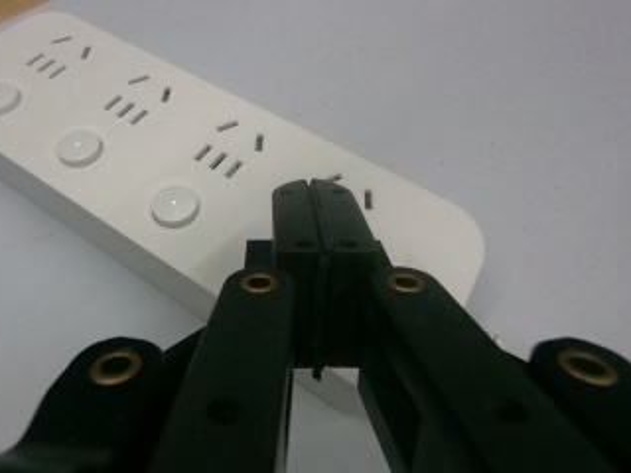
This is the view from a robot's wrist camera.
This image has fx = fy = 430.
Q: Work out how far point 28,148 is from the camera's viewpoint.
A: approx. 0.139 meters
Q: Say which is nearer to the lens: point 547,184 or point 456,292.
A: point 456,292
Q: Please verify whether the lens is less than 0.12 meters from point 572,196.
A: no
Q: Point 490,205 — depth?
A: approx. 0.179 meters
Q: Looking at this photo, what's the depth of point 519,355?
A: approx. 0.149 meters
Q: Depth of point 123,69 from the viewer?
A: approx. 0.160 meters
